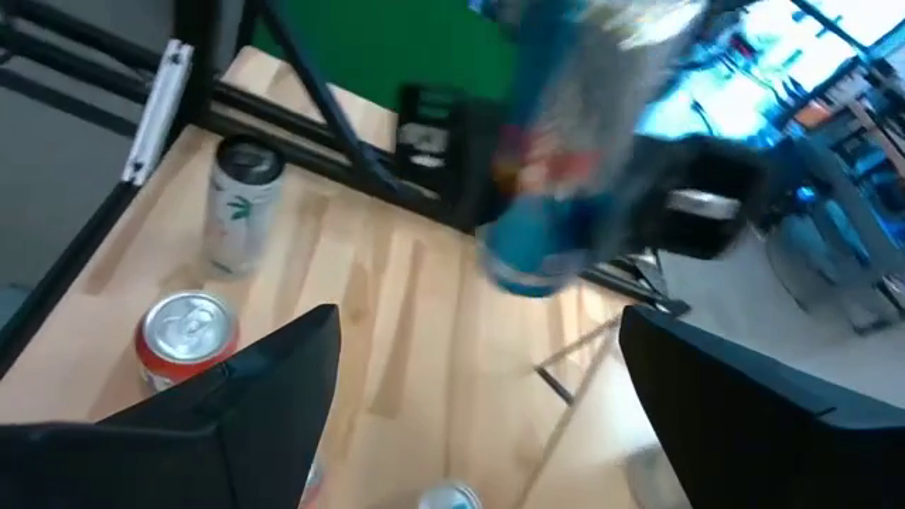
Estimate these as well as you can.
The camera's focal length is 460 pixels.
Prompt: Determine the axial distance between the fingertips and the can at x=187, y=331. No need to be exact.
Response: Roughly 7 inches.

Prompt: How far left/right must the TCP travel to sit in line with the can at x=187, y=331? No need to be exact.
Response: Looks like 7 inches left.

Prompt: From the camera's perspective on the wrist, up or down to point at the can at x=187, y=331?
Response: Down, in the image.

